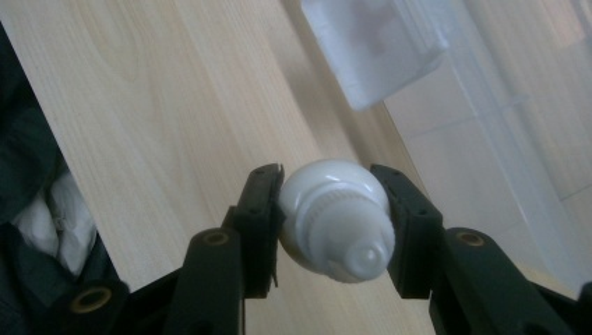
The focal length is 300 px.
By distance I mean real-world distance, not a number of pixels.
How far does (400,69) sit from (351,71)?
0.026 m

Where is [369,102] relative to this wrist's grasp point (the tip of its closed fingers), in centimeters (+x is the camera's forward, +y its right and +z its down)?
(4.4, 2.9, -4.0)

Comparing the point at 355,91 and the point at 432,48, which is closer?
the point at 432,48

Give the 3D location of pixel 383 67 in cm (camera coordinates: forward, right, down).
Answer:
(14.7, 4.3, -4.8)

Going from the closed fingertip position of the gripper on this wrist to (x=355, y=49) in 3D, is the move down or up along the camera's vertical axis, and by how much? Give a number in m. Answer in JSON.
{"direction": "up", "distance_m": 0.067}

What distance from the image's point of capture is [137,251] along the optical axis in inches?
8.03

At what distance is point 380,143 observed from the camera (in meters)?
0.215

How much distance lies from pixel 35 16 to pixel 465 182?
32.0cm

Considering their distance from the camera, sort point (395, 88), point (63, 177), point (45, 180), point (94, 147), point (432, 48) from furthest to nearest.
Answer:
point (63, 177)
point (45, 180)
point (94, 147)
point (395, 88)
point (432, 48)

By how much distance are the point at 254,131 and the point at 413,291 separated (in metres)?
0.156

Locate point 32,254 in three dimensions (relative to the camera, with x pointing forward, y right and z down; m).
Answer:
(0.265, -0.231, 0.077)

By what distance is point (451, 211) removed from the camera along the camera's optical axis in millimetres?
217

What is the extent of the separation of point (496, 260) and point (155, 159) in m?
0.201

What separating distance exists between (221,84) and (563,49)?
9.98 inches

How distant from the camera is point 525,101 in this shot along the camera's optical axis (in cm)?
22.3

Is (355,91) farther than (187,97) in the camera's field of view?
No

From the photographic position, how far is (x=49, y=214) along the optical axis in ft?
0.872

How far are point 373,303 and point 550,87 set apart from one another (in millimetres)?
206

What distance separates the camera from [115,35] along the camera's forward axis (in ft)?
0.679

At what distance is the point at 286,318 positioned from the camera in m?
0.209

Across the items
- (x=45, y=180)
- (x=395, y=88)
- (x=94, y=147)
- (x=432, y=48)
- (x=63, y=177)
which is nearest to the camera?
(x=432, y=48)

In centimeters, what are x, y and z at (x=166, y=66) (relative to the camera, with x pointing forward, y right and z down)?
(20.8, -8.9, -7.0)

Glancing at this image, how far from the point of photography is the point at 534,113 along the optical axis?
223mm

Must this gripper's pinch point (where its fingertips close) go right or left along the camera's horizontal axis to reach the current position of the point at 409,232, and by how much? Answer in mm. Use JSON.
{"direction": "right", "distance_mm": 19}

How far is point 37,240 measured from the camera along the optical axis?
264mm

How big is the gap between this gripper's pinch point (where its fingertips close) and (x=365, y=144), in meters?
0.112

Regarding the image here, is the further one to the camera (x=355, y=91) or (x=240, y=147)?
(x=240, y=147)
